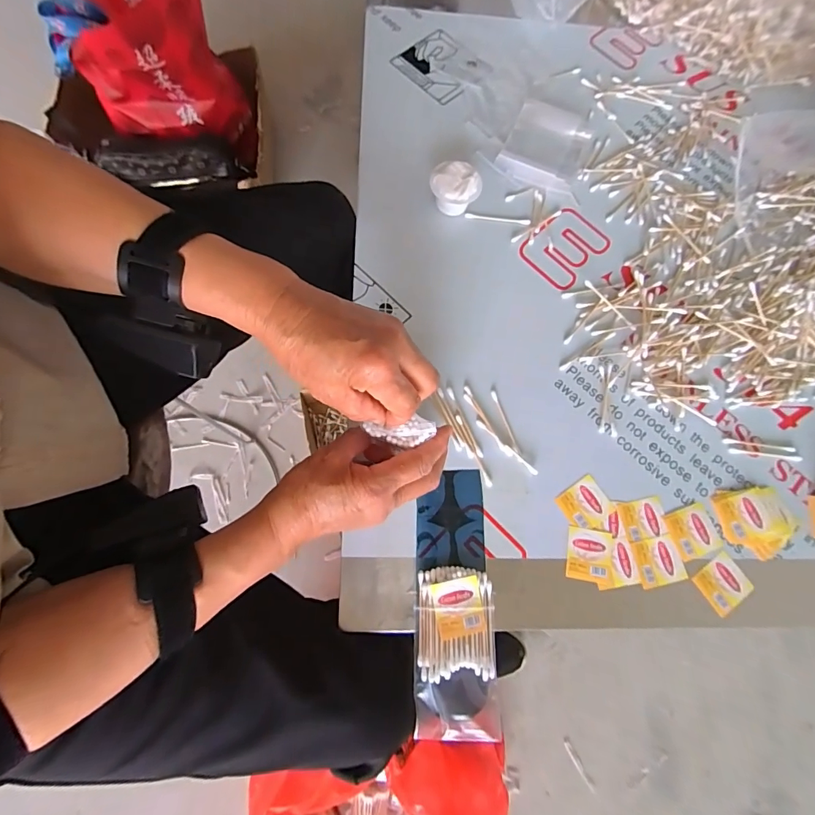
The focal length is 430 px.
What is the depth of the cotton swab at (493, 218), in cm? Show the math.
Edges: (464, 216), (530, 223)
Real span ~ 7.3 cm
Span in the image = sqrt((530 - 464)**2 + (223 - 216)**2) = 66 px
Depth = focal length * real span / span in the image = 430 * 7.3 / 66 = 47.6 cm
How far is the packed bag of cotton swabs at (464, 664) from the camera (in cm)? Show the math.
Edges: (456, 566), (456, 741)
Real span ~ 14.3 cm
Span in the image = 741 - 566 = 175 px
Depth = focal length * real span / span in the image = 430 * 14.3 / 175 = 35.1 cm
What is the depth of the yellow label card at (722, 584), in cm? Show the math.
Edges: (706, 563), (739, 605)
Real span ~ 4.7 cm
Span in the image = sqrt((739 - 706)**2 + (605 - 563)**2) = 53 px
Depth = focal length * real span / span in the image = 430 * 4.7 / 53 = 38.1 cm
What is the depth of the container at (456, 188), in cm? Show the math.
Edges: (455, 160), (455, 216)
Real span ~ 6.0 cm
Span in the image = 216 - 160 = 56 px
Depth = focal length * real span / span in the image = 430 * 6.0 / 56 = 46.1 cm
